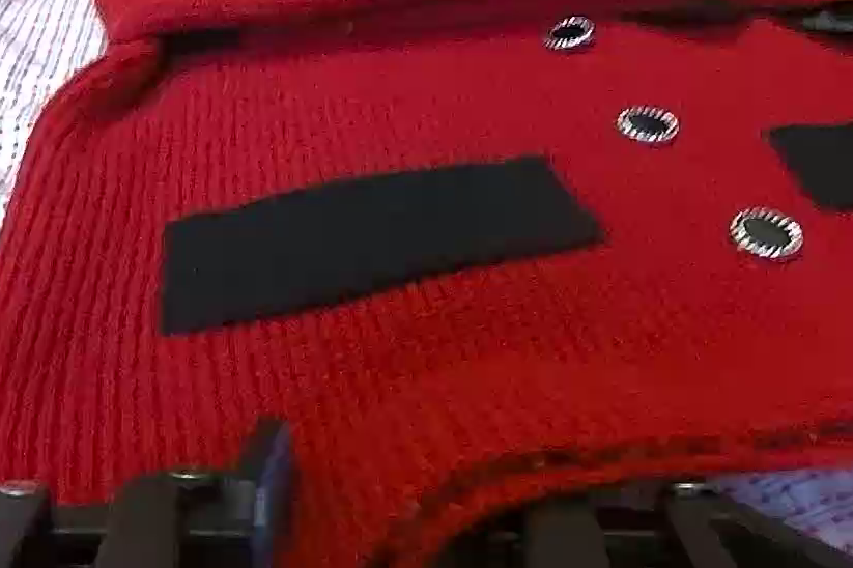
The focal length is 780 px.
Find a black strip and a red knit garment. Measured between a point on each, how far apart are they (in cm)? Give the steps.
Black strip: pixel (301, 250), depth ≈ 20.1 cm
Red knit garment: pixel (393, 25), depth ≈ 30.5 cm
Gap in the image plane ≈ 9.8 cm
Depth gap = 30.5 - 20.1 = 10.4 cm
Total distance = sqrt(gap in the image plane^2 + depth gap^2) = sqrt(9.8^2 + 10.4^2) = 14.3 cm
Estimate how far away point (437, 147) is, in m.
0.236
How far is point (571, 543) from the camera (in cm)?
8.7
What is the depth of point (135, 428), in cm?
15.5
